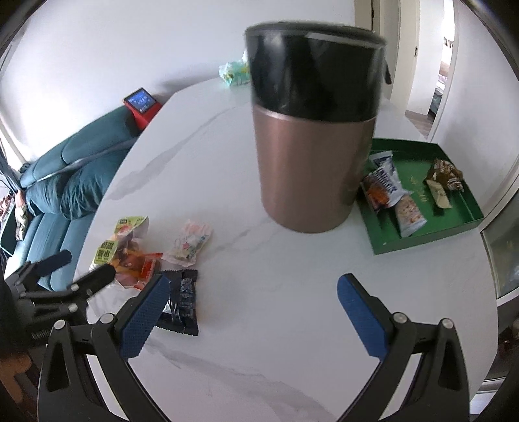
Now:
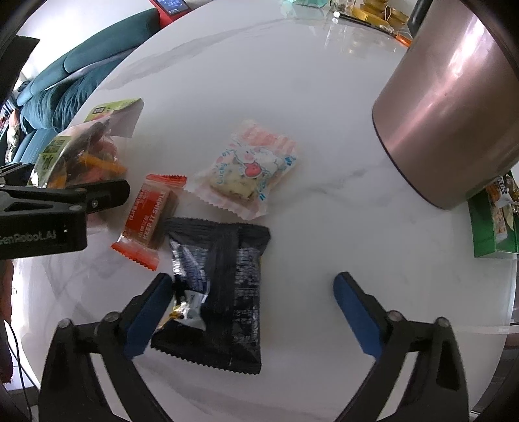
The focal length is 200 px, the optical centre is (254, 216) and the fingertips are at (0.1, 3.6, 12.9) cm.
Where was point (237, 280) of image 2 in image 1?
[181, 290]
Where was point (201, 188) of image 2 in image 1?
[168, 257]
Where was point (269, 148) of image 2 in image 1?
[195, 233]
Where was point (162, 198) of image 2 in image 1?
[153, 263]
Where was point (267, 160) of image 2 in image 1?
[192, 240]
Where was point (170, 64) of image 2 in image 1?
[148, 182]
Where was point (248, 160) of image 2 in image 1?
[184, 242]
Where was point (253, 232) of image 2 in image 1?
[189, 272]
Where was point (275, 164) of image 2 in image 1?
[196, 241]
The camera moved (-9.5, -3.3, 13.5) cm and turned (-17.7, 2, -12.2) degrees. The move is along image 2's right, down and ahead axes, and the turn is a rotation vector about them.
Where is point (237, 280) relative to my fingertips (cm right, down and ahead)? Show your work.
Same point in image 1: (181, 290)
Lens distortion: too large to triangulate
Estimated depth ≈ 9.3 cm
Right of the camera = (x - centre x) × depth / focal length = (237 - 254) × 9.3 / 200 = -0.8 cm
Down from the camera = (y - centre y) × depth / focal length = (280 - 216) × 9.3 / 200 = 3.0 cm
From the fingertips = (right, down, depth) - fingertips = (-0.8, 3.0, 9.3) - (0.1, 3.6, 12.9) = (-0.9, -0.6, -3.6) cm
Between the fingers? maybe
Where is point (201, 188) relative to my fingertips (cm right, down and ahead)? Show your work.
Same point in image 1: (168, 257)
Lens distortion: too large to triangulate
Estimated depth ≈ 11.0 cm
Right of the camera = (x - centre x) × depth / focal length = (201 - 254) × 11.0 / 200 = -2.9 cm
Down from the camera = (y - centre y) × depth / focal length = (188 - 216) × 11.0 / 200 = -1.5 cm
From the fingertips = (right, down, depth) - fingertips = (-2.9, -1.5, 11.0) - (0.1, 3.6, 12.9) = (-3.0, -5.1, -1.9) cm
Between the fingers? no
